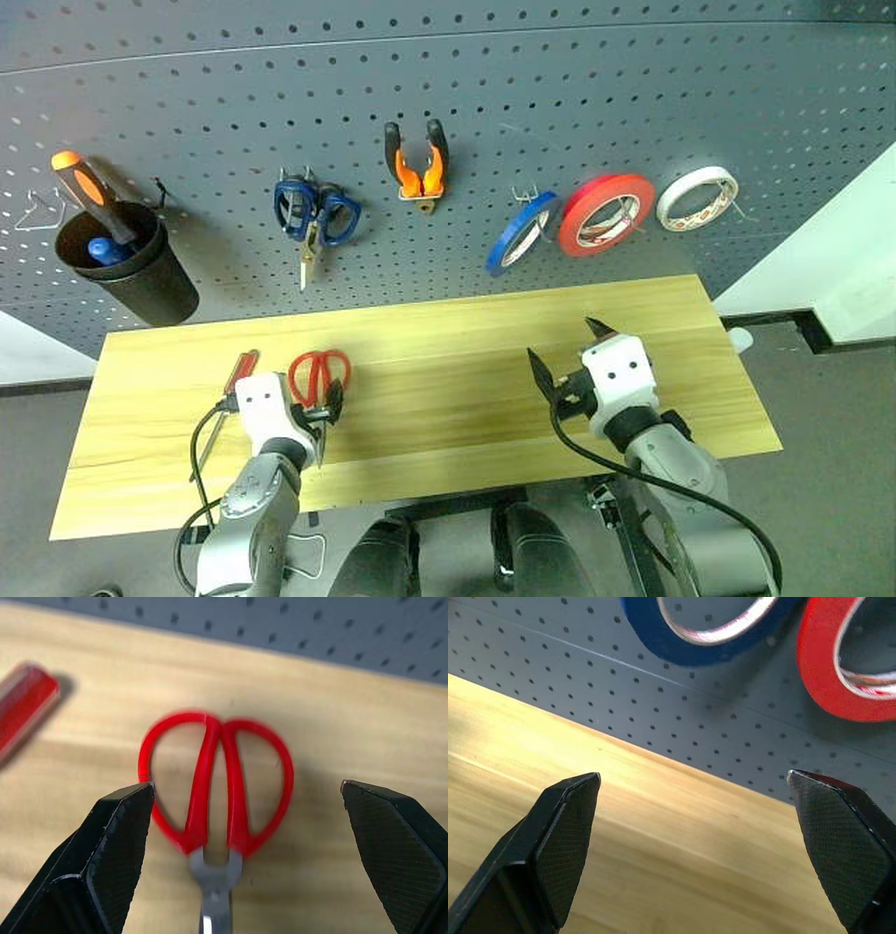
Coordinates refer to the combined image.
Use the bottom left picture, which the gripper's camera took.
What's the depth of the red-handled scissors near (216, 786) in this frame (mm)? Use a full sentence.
The camera is separated from the red-handled scissors near (216, 786) by 161 mm.
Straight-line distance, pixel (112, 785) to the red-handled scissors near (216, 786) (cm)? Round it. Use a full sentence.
The actual distance between pixel (112, 785) and the red-handled scissors near (216, 786) is close to 6 cm.
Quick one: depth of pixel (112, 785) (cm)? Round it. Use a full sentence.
The camera sees pixel (112, 785) at a depth of 15 cm.
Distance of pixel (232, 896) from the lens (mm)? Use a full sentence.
The camera sees pixel (232, 896) at a depth of 137 mm.
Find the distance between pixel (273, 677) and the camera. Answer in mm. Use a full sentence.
Seen from the camera, pixel (273, 677) lies at a depth of 209 mm.
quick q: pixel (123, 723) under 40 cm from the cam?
Yes.
